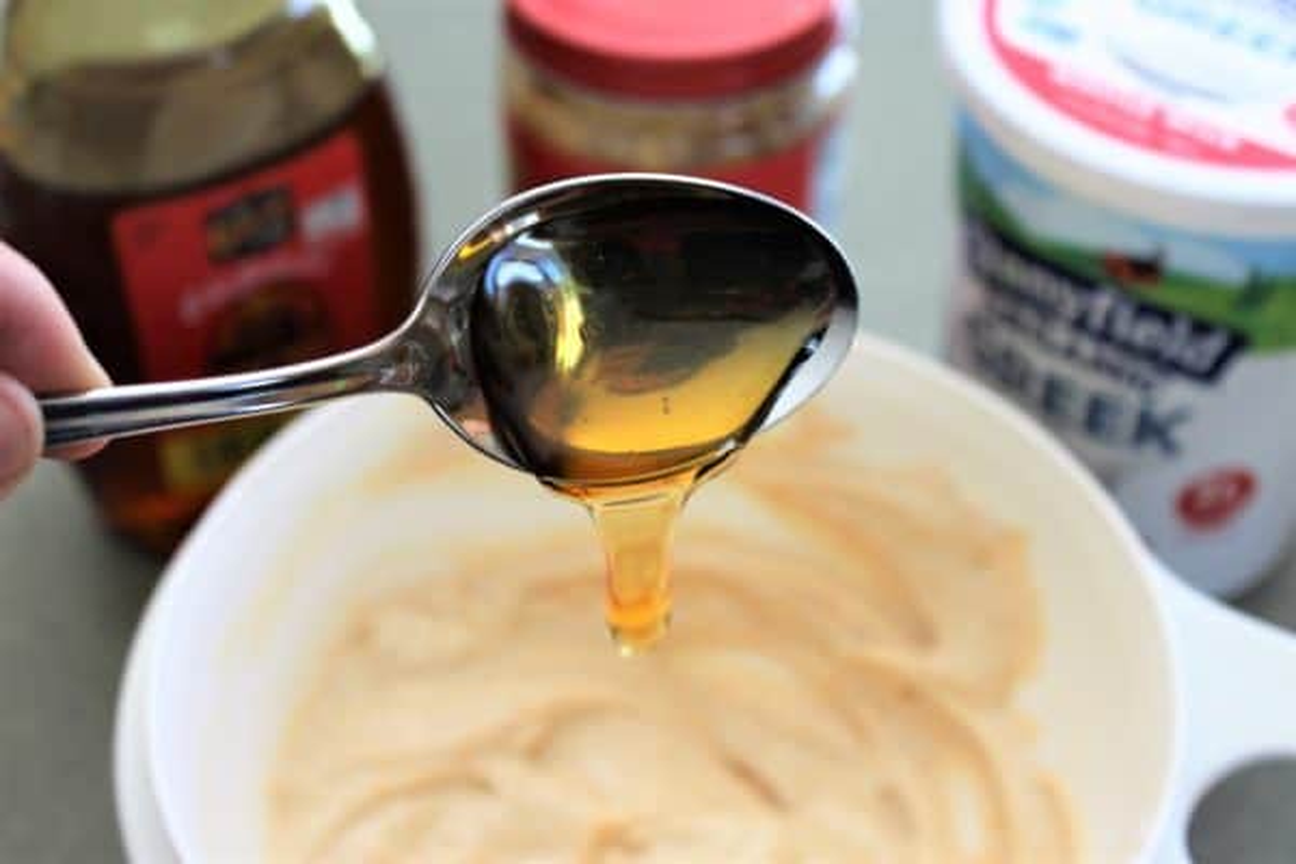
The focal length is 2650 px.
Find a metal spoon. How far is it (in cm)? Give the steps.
Pixel: (476, 266)
Edges: (48, 428), (819, 234)
Size in the image = sqrt((819 - 48)**2 + (428 - 234)**2) = 795 px
Actual size ~ 12.4 cm
Depth = focal length * actual size / size in the image = 2650 * 12.4 / 795 = 41.3 cm
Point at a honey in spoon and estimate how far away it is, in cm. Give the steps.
Pixel: (644, 366)
Edges: (610, 629), (705, 201)
Size in the image = sqrt((705 - 610)**2 + (629 - 201)**2) = 438 px
Actual size ~ 7.0 cm
Depth = focal length * actual size / size in the image = 2650 * 7.0 / 438 = 42.4 cm
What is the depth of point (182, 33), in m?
0.488
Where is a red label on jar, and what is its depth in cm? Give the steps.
Pixel: (746, 173)
Edges: (513, 158), (817, 176)
Size in the image = sqrt((817 - 513)**2 + (176 - 158)**2) = 305 px
Actual size ~ 6.1 cm
Depth = focal length * actual size / size in the image = 2650 * 6.1 / 305 = 53.0 cm
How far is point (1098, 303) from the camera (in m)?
0.491
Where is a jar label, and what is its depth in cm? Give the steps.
Pixel: (247, 284)
Edges: (160, 461), (346, 132)
Size in the image = sqrt((346 - 160)**2 + (461 - 132)**2) = 378 px
Actual size ~ 7.3 cm
Depth = focal length * actual size / size in the image = 2650 * 7.3 / 378 = 51.2 cm
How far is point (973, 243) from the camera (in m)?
0.513
